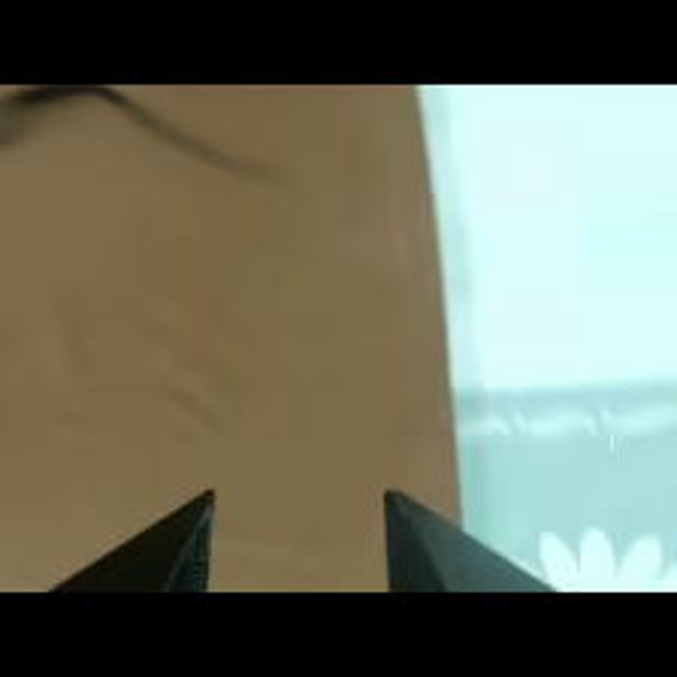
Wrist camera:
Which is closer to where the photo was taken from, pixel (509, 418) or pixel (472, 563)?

Pixel (472, 563)

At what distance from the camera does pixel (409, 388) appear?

33.6 centimeters

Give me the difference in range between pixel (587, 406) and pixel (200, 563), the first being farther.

13.1 centimeters

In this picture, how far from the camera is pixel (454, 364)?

32.8 centimeters

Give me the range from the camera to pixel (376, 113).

30.5 centimeters

